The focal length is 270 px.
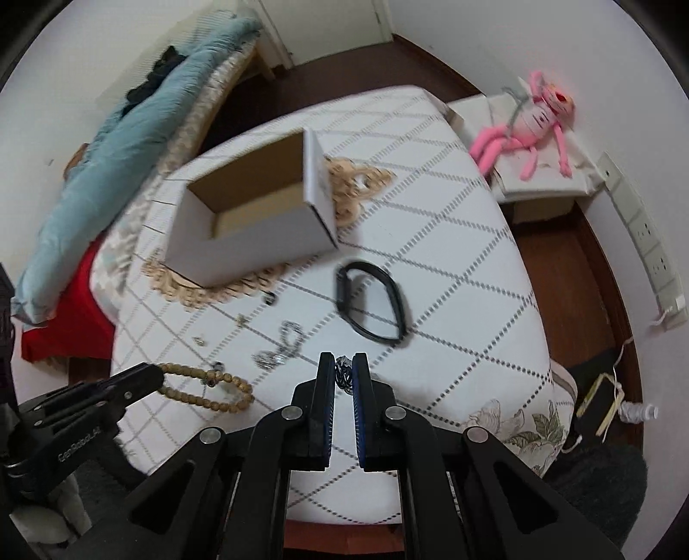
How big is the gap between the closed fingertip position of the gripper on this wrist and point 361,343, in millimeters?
88

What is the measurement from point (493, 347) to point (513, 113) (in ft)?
2.569

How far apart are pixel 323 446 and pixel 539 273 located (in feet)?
2.485

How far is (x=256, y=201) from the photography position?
312 millimetres

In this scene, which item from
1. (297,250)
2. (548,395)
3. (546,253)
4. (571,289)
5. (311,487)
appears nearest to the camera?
(548,395)

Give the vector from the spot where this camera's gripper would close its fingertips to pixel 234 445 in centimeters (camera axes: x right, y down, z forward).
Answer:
(-3.4, 1.0, -6.3)

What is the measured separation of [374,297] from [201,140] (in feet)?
2.797

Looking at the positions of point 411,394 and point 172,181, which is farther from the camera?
point 172,181

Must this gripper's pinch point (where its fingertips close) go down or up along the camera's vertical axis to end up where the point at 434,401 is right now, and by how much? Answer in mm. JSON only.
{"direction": "down", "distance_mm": 46}

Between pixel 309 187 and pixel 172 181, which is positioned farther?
pixel 172 181

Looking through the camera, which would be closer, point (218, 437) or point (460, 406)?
point (218, 437)

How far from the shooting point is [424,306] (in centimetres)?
21.2

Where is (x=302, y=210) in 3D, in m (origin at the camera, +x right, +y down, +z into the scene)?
(-0.030, -0.064, 0.197)

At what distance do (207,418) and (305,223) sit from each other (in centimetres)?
21.8

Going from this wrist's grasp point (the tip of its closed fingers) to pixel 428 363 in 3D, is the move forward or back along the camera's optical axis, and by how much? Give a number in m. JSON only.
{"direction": "forward", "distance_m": 0.066}

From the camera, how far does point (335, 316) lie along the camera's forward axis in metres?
0.231

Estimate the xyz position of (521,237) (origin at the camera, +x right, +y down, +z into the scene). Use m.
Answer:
(0.515, -0.160, 0.628)

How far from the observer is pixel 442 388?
184 millimetres

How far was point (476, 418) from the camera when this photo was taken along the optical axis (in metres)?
0.168

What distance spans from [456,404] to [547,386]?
81 mm

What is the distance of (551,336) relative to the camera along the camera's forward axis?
522 mm

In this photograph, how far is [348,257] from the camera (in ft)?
0.815

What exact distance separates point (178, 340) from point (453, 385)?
0.982 feet

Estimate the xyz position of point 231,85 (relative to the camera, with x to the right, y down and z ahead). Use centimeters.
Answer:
(-53.3, -99.8, 90.7)

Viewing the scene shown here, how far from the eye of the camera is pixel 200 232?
0.300 meters

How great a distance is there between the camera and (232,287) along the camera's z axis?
0.277 m

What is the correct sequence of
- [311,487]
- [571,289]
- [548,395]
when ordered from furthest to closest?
[571,289]
[311,487]
[548,395]
